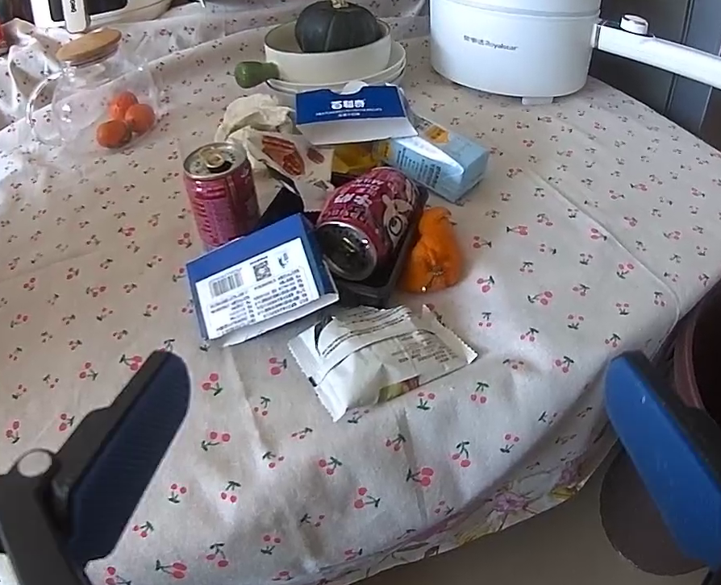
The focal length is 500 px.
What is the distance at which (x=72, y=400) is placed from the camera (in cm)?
29.6

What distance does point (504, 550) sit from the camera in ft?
1.62

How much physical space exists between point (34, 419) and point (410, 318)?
0.27 m

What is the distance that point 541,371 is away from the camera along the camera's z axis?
0.29m

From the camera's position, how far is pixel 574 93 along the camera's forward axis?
1.847 feet

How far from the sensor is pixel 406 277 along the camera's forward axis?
0.34 metres

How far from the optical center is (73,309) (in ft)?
1.16

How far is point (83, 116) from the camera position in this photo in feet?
1.63

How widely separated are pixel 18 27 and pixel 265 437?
0.73m

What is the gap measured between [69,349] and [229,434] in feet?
0.49

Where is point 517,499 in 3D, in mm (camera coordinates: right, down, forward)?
(131, 184, 391)

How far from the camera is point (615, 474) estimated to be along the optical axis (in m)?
0.48

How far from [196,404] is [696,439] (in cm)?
28.1

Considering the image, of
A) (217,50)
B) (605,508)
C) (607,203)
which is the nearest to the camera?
(607,203)

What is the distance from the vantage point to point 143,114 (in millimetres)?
533

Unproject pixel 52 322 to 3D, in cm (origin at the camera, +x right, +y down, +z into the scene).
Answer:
(-24.7, 3.3, 34.3)

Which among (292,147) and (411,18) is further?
(411,18)

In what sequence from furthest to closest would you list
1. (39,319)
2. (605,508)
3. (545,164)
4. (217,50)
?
(217,50)
(605,508)
(545,164)
(39,319)

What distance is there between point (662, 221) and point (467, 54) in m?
0.30

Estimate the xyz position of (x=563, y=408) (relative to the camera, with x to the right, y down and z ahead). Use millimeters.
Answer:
(125, 77, 289)

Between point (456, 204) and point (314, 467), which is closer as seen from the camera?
point (314, 467)

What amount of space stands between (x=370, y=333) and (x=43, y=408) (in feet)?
0.77

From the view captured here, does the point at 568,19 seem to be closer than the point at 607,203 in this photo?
No
